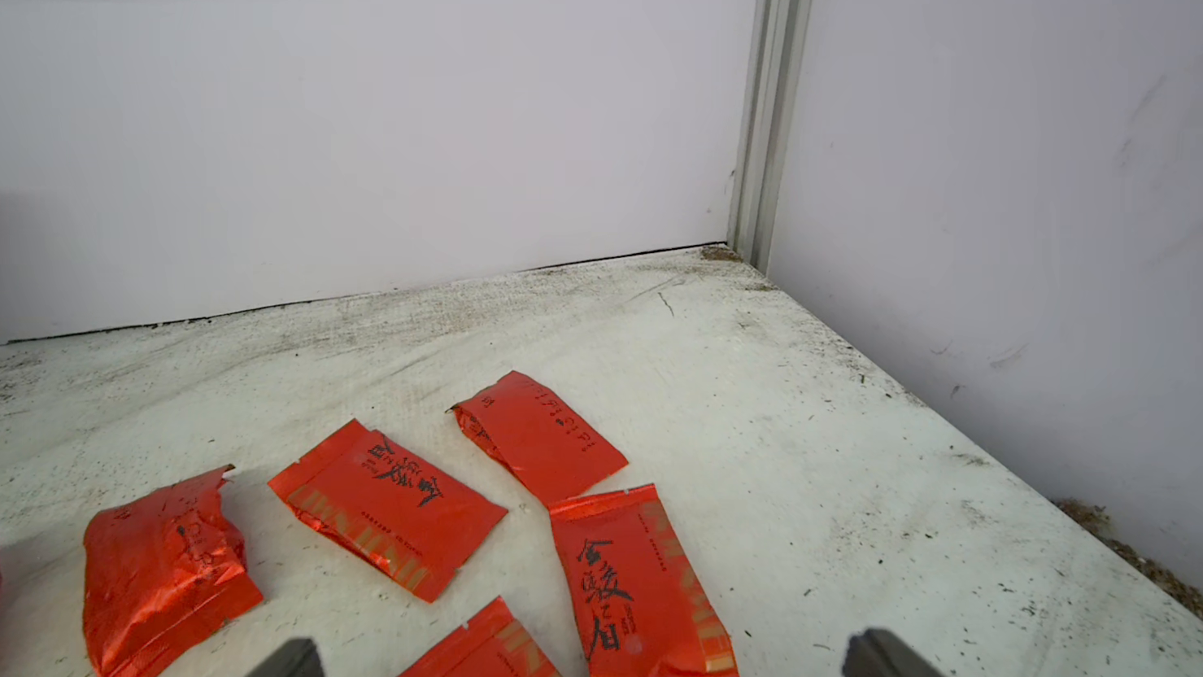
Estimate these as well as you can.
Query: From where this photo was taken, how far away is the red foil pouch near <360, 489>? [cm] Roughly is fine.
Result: roughly 27 cm
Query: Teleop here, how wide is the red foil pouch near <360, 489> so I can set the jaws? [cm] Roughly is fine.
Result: roughly 5 cm
